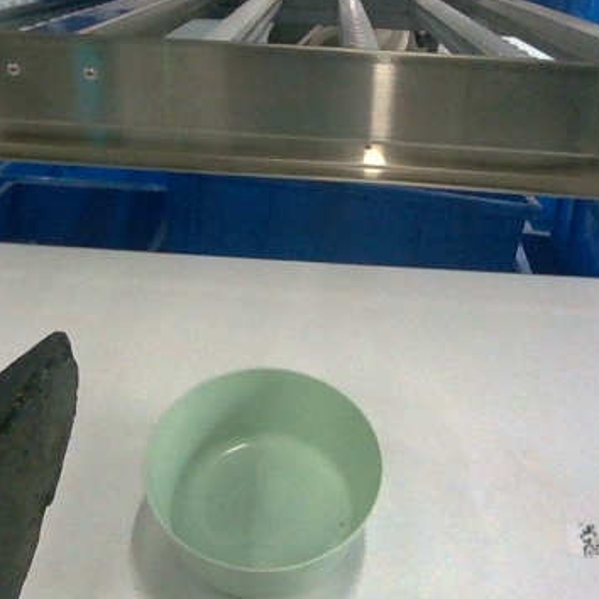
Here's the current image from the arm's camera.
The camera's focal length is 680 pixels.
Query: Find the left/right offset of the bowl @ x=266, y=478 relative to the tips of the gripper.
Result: About 1.2 inches left.
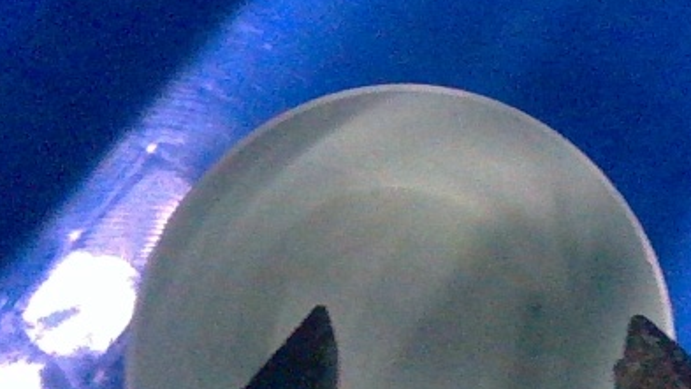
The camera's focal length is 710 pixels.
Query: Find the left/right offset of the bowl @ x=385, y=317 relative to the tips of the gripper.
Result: About 0.7 inches left.
